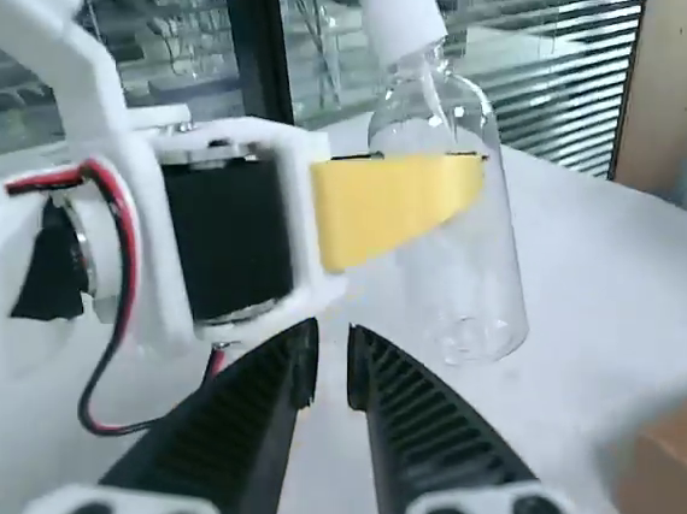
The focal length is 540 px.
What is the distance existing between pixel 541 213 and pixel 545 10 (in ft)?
1.823

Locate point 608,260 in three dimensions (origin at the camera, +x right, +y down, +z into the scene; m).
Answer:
(0.203, 0.003, 0.414)

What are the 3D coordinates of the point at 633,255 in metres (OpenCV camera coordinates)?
(0.224, -0.001, 0.416)

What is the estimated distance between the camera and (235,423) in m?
0.099

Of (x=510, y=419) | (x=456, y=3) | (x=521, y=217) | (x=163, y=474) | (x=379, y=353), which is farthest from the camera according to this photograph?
(x=456, y=3)

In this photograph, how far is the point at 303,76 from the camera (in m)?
0.721

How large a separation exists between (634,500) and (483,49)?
78.0 centimetres

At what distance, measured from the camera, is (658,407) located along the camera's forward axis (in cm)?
29.4

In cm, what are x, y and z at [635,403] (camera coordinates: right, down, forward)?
(16.2, 8.1, 29.7)

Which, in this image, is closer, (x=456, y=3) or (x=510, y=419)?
(x=510, y=419)

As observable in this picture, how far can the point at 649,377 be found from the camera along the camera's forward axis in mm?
313

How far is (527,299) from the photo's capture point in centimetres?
38.1

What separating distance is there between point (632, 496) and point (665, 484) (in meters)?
0.027

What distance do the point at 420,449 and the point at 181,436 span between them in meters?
0.041

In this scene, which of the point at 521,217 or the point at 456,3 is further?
the point at 456,3

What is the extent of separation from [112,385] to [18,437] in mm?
56

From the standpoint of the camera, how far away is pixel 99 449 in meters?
0.304

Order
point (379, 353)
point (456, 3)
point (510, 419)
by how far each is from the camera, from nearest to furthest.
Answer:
1. point (379, 353)
2. point (510, 419)
3. point (456, 3)

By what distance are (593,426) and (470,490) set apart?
242 mm

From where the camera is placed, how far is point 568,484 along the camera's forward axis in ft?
0.851

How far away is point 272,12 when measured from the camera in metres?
0.613

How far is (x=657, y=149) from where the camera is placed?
105.4 cm

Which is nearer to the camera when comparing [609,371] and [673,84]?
[609,371]
